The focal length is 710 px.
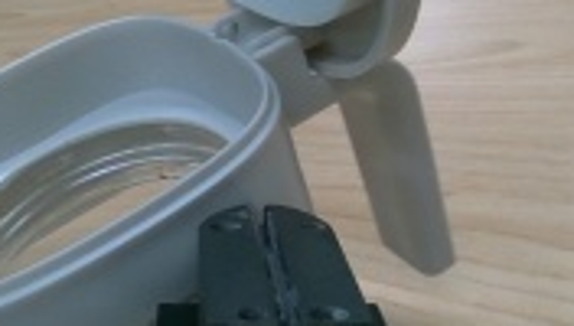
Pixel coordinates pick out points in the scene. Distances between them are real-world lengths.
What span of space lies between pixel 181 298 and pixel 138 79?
0.240 feet

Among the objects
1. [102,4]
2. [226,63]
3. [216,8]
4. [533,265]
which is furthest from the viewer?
[102,4]

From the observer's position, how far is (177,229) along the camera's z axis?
89mm

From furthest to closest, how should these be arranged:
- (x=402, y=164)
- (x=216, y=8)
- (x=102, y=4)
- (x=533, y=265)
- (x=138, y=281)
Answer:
(x=102, y=4)
(x=216, y=8)
(x=533, y=265)
(x=402, y=164)
(x=138, y=281)

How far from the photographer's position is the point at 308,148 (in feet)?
0.91

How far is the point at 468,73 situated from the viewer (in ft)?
0.96

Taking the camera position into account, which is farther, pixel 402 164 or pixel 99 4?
pixel 99 4

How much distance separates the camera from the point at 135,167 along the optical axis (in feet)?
0.52

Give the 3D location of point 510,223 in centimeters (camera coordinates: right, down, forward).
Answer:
(6.6, 1.9, 22.2)

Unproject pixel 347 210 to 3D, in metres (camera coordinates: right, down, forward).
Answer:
(0.020, 0.016, 0.244)

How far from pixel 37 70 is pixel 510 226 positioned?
0.14 meters

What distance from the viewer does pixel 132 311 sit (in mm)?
87

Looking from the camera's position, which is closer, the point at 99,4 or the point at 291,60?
the point at 291,60

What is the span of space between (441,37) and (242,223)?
24.5 cm

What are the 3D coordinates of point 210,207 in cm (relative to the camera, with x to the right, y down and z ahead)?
(-1.0, 0.6, 9.2)

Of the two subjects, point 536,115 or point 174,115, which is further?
point 536,115

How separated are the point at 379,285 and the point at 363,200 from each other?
0.132 ft

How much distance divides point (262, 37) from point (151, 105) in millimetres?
30

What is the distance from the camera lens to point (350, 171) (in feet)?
0.85

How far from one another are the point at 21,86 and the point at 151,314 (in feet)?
0.26

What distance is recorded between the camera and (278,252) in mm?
92

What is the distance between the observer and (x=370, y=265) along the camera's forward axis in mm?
220

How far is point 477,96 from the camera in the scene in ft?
0.92
